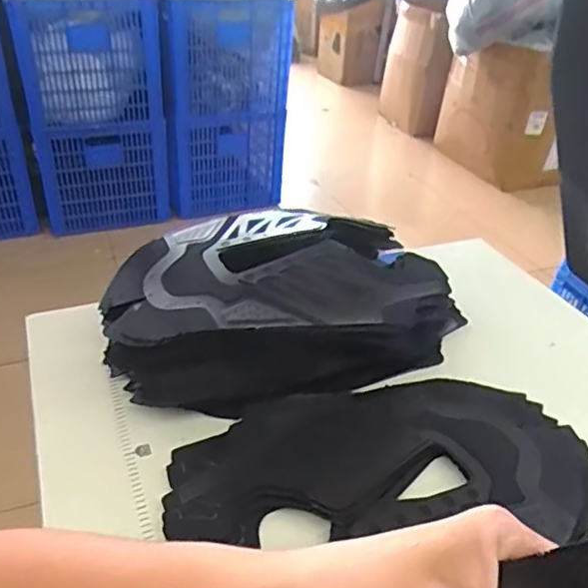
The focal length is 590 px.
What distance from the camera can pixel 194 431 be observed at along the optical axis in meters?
0.46

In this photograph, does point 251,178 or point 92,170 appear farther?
point 251,178

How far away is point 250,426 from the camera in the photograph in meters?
0.45

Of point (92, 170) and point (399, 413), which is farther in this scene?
point (92, 170)

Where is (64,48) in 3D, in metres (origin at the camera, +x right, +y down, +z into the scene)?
(-0.839, -0.897, 2.161)

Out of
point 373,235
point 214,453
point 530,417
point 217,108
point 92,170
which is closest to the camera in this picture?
point 214,453

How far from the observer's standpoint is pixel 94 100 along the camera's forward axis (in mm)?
2215

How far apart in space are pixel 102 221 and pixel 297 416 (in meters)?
2.09

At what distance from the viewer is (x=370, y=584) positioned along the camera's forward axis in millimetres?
175

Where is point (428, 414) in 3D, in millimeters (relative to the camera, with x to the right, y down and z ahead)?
(107, 96, 472)

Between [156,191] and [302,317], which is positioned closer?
[302,317]

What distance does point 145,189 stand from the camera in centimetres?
236.8

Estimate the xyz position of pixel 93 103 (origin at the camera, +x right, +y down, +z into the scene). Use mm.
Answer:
(-751, -713, 2209)

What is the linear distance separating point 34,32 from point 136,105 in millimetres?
430

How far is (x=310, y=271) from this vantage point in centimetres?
51.5

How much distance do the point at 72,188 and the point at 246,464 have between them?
6.761 ft

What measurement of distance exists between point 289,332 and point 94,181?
2.04m

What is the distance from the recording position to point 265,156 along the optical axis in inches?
104.13

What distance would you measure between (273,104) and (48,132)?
0.96 metres

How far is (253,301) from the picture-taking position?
0.47 meters

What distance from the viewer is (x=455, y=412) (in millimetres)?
479

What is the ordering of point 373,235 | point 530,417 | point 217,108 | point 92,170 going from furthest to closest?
point 217,108 > point 92,170 > point 373,235 > point 530,417
